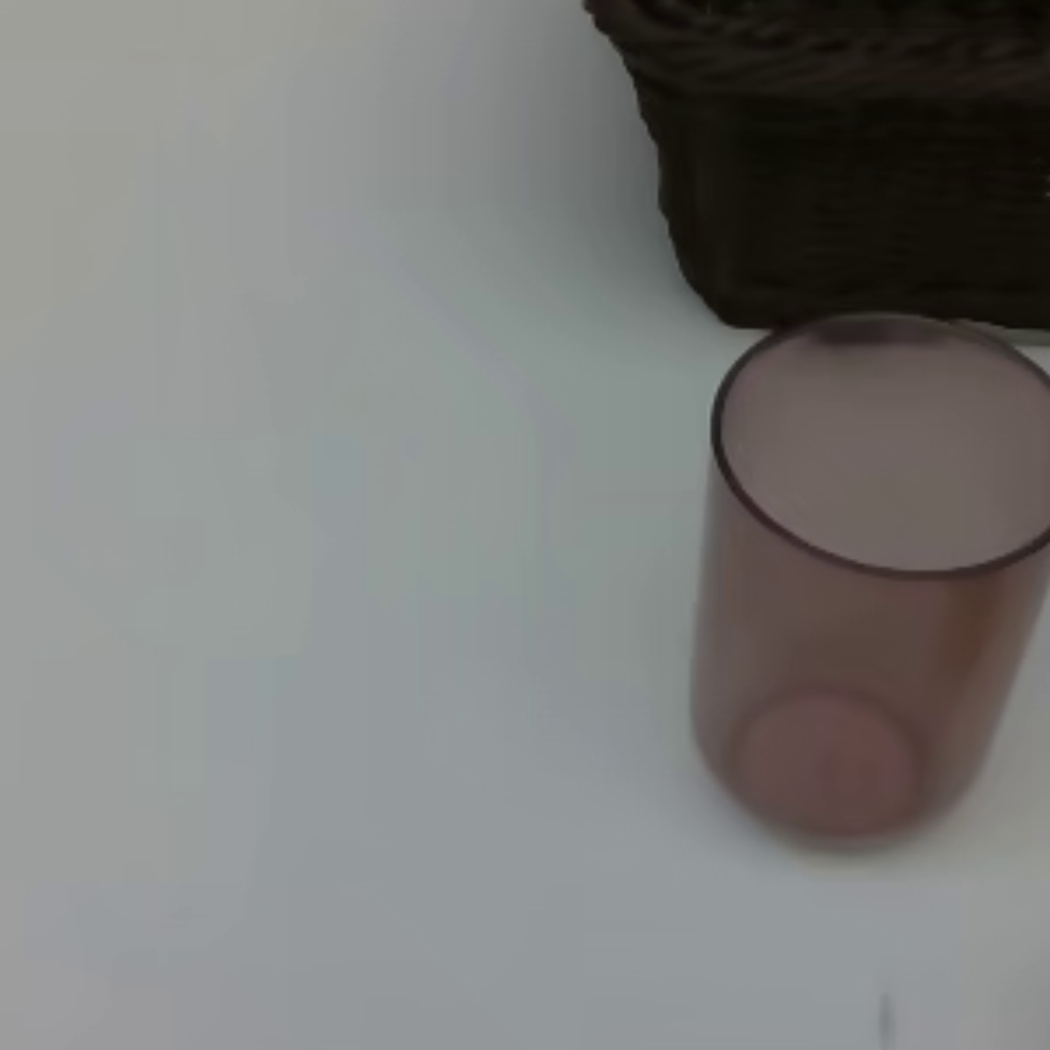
What's the depth of the cup located at (901, 477) in this frame (centimeters)?
Approx. 43.7 centimeters.
how long is the thing, the cup located at (901, 477)
[centimeters]
Approx. 11.0 centimeters.
Confirm or deny: the cup located at (901, 477) is wider than 5 centimeters.
Yes.
